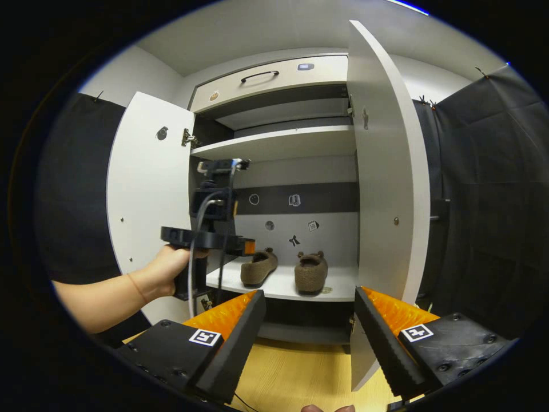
1. What's the range from the camera to the surface at (x=351, y=335)?
About 0.356 m.
2. how far away is the white two-door shoe cabinet at (x=283, y=77) from the camera in this shot
About 0.384 m.
3. Measure the straight-line distance from the white two-door shoe cabinet at (x=283, y=77) to the surface at (x=265, y=183).
About 0.474 m.
4. is the camera less than 1 m away from the surface at (x=265, y=183)
True or false?
True.
5. Now find how far the surface at (x=171, y=212) is from the surface at (x=365, y=256).
About 0.476 m.
6. Which of the surface at (x=365, y=256) and the surface at (x=314, y=324) is the camera farther from?
The surface at (x=314, y=324).
7. Which is the more faraway one, the surface at (x=389, y=328) or the surface at (x=241, y=135)?
The surface at (x=241, y=135).
8. How far would I have to move to get from the surface at (x=351, y=335) to the surface at (x=389, y=328) in a straight line?
About 0.466 m.
